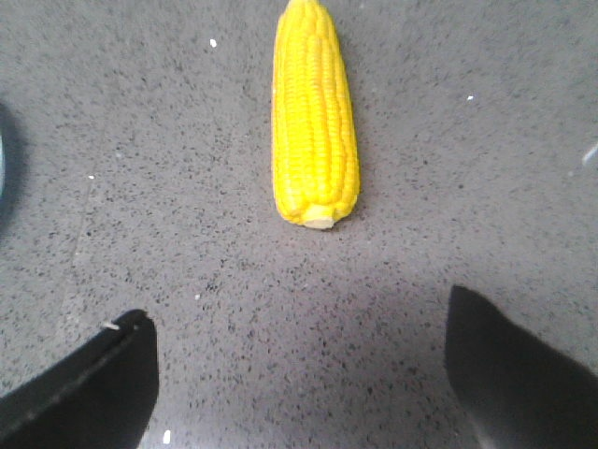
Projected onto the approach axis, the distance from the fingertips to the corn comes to 156 mm.
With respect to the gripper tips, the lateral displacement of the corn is 6 mm right.
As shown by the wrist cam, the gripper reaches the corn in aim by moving up.
